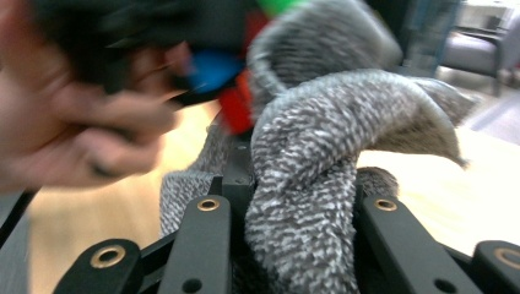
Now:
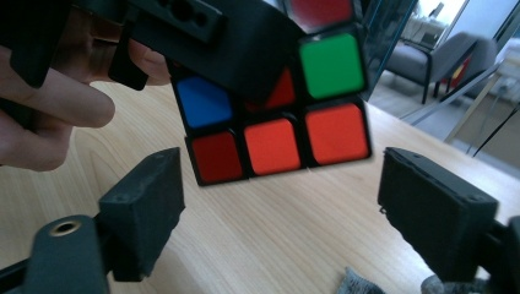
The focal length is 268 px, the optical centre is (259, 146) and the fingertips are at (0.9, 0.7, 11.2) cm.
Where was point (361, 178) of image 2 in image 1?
[420, 196]
